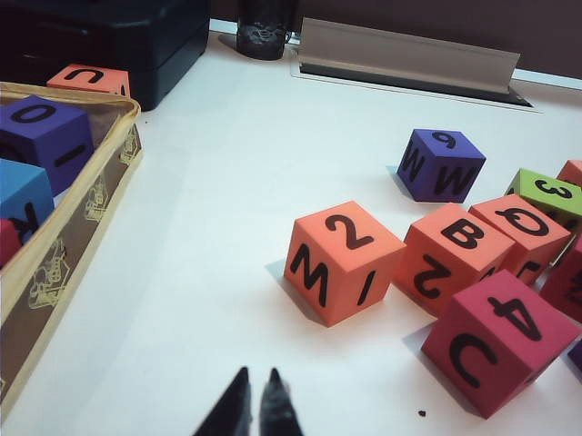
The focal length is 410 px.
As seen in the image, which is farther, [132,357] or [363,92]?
[363,92]

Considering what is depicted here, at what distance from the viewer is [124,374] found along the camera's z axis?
0.702 ft

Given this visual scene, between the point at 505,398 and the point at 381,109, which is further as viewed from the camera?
the point at 381,109

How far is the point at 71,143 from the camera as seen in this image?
31.0 centimetres

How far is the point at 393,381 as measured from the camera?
235 mm

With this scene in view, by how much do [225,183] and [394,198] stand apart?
15.5 cm

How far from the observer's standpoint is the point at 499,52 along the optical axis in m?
0.68

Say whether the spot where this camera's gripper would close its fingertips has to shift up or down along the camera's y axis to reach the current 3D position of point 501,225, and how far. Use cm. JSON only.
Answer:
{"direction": "up", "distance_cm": 3.3}

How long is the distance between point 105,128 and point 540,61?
2.401 feet

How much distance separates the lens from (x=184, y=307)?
0.25 m

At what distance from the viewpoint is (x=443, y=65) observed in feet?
2.27

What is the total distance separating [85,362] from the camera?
216 millimetres

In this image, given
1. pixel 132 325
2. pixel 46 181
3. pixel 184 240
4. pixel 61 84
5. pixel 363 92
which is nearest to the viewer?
pixel 132 325

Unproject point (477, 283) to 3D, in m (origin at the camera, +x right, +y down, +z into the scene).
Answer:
(0.101, 0.037, 0.235)

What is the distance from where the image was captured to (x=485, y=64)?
0.69 meters

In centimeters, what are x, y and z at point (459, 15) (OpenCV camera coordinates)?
(26.3, -33.2, 67.8)

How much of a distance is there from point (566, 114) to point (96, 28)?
659mm

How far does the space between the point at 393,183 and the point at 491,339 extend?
218 millimetres

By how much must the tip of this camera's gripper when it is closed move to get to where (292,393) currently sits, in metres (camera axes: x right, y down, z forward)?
(0.006, 0.055, 0.125)

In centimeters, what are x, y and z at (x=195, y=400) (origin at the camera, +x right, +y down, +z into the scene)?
(-5.2, 9.2, 20.9)

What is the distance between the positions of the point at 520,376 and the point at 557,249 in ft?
0.45

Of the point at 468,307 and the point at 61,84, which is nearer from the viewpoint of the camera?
the point at 468,307

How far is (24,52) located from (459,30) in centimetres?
62.9

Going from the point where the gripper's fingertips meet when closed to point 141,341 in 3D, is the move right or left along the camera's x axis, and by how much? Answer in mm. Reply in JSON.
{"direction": "left", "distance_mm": 78}

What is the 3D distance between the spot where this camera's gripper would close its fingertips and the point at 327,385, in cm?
14.5

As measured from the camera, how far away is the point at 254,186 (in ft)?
1.19

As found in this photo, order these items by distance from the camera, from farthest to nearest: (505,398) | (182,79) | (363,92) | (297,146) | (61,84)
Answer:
(363,92)
(182,79)
(297,146)
(61,84)
(505,398)
